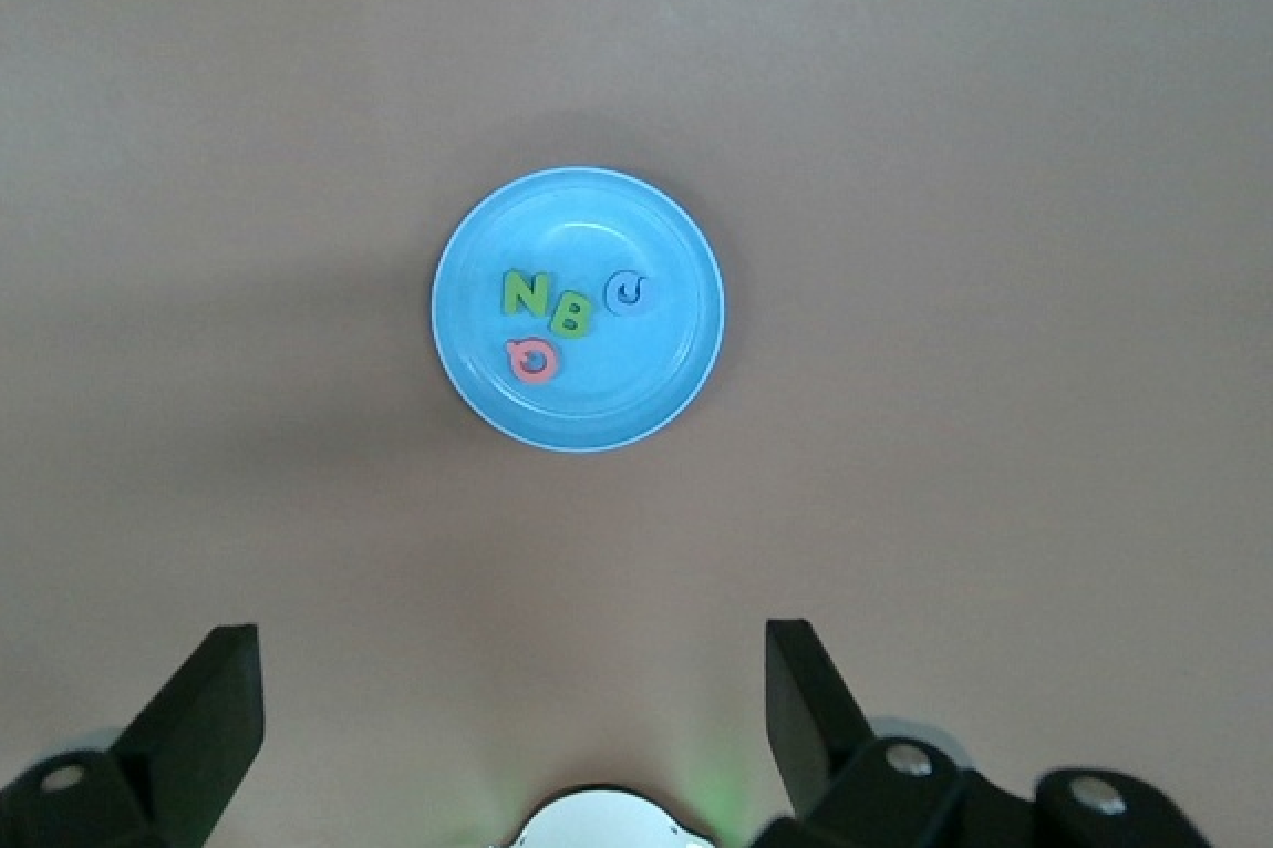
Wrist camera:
will need to grip the blue plate, how wide is it -> 197 mm
How far away does the blue plate sit from the point where this was shot? -> 595 mm
